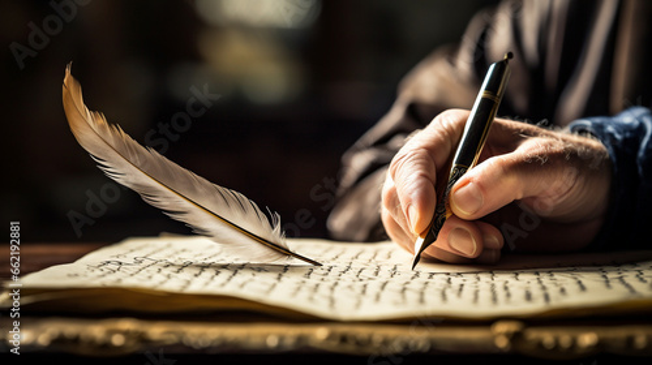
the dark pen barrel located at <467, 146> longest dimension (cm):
13.5
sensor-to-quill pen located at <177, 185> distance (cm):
53.0
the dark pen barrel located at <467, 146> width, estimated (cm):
1.1
